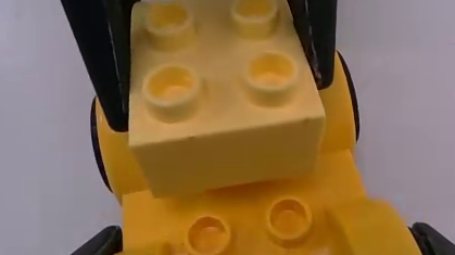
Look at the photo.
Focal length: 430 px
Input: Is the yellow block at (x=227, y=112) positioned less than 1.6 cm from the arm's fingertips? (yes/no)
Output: no
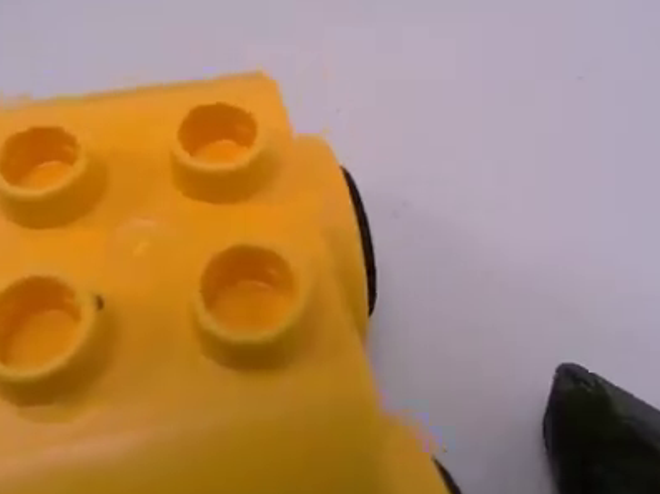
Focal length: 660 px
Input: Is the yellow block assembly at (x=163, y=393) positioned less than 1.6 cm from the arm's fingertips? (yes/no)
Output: no
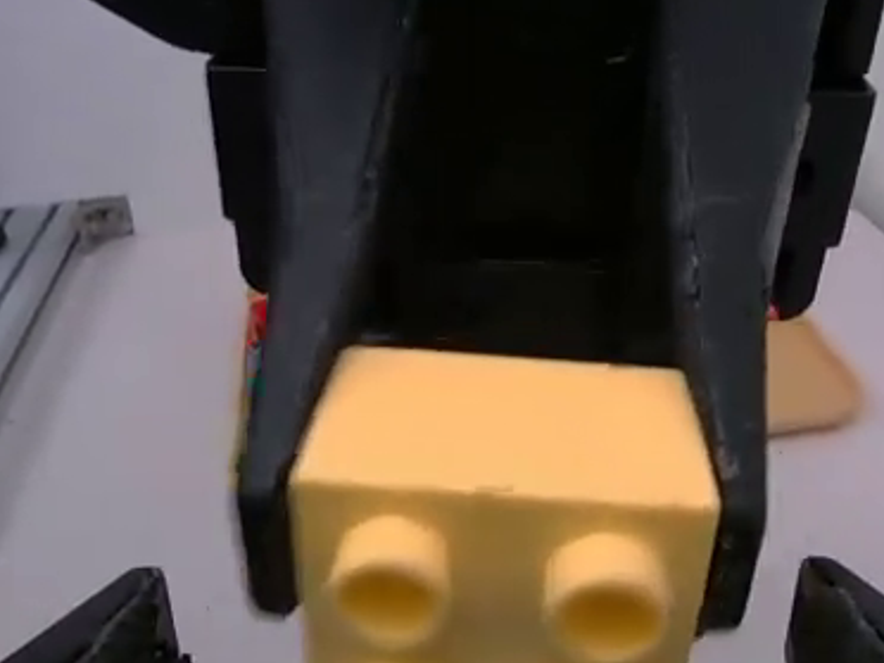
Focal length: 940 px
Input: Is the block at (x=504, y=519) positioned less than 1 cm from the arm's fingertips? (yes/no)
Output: no
